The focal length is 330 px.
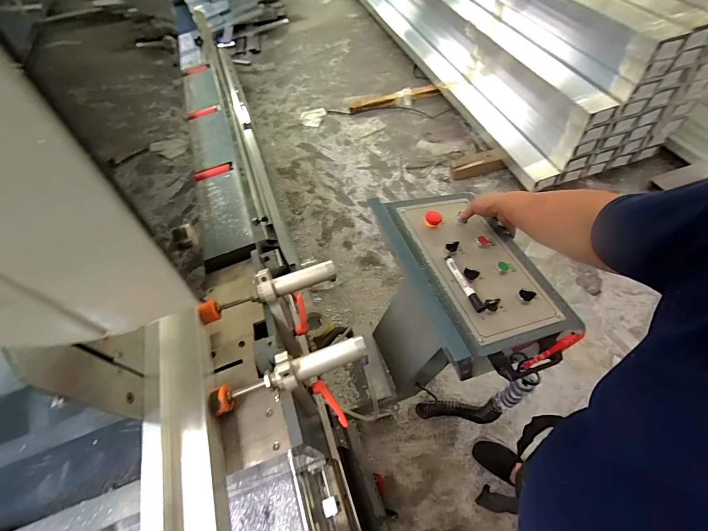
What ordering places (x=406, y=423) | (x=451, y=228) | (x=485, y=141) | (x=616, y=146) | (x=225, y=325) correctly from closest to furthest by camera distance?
(x=225, y=325) → (x=451, y=228) → (x=406, y=423) → (x=616, y=146) → (x=485, y=141)

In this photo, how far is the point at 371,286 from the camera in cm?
171.5

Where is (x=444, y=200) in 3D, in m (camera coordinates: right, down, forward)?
(0.224, -0.162, 0.820)

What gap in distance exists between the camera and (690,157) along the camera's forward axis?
6.251 feet

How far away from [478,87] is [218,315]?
258.0cm

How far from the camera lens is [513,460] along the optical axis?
1179 millimetres

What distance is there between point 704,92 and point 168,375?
102.25 inches

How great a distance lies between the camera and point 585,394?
130.1cm

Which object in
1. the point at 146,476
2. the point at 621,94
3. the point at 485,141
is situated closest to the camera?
the point at 146,476

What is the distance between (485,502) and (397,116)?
105.88 inches

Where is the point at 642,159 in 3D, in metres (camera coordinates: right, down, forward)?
(1.679, -0.618, 1.932)

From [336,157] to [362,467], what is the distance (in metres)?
2.000

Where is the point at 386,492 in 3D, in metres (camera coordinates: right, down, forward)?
(0.116, 0.813, 1.188)

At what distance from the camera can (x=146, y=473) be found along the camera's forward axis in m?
0.446

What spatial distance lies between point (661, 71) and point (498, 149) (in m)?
0.843

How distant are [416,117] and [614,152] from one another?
135.9 cm

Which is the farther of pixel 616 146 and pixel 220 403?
pixel 616 146

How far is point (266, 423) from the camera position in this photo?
521 millimetres

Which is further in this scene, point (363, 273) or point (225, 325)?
point (363, 273)

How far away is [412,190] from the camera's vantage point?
217.2cm

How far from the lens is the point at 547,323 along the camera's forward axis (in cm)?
62.1

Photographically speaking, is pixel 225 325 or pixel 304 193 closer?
pixel 225 325

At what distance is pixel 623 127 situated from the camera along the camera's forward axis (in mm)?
1686
